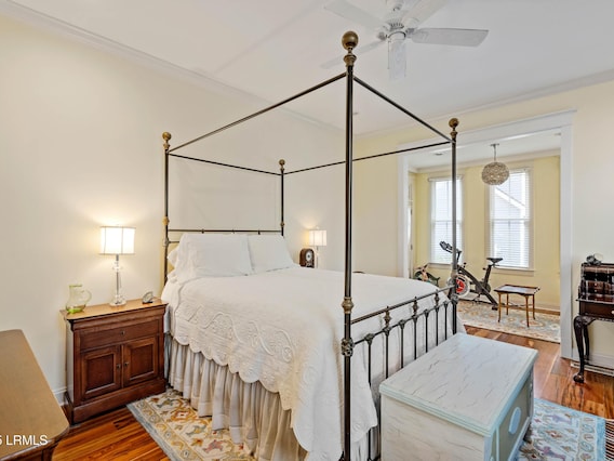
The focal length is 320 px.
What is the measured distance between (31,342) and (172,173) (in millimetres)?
1728

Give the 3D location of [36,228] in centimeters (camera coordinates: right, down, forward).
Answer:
(-200, -1, 238)

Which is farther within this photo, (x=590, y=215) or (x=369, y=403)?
(x=590, y=215)

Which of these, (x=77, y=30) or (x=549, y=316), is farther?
(x=549, y=316)

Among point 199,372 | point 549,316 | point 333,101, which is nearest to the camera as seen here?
point 199,372

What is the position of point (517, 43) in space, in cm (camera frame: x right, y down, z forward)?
(177, -157, 267)

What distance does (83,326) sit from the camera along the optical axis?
2.21 metres

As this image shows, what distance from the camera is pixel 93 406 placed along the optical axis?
7.36 feet

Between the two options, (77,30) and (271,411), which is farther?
(77,30)

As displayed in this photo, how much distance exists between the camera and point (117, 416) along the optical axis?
2.31m

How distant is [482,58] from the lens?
2.93m

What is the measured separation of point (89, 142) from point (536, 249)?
6.79 m

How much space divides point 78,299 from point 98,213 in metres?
0.71

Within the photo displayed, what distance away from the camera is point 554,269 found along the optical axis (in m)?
5.56

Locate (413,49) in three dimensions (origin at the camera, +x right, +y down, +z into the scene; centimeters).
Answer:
(93, -158, 279)

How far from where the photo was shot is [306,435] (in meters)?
1.45

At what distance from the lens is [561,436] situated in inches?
82.7

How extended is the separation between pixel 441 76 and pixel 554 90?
4.33 ft

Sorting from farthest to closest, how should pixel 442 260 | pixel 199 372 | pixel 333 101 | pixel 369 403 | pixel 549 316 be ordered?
pixel 442 260, pixel 549 316, pixel 333 101, pixel 199 372, pixel 369 403

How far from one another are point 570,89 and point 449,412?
12.2 ft

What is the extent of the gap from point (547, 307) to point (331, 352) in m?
5.82

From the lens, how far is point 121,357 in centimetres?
239

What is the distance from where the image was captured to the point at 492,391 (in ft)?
5.26
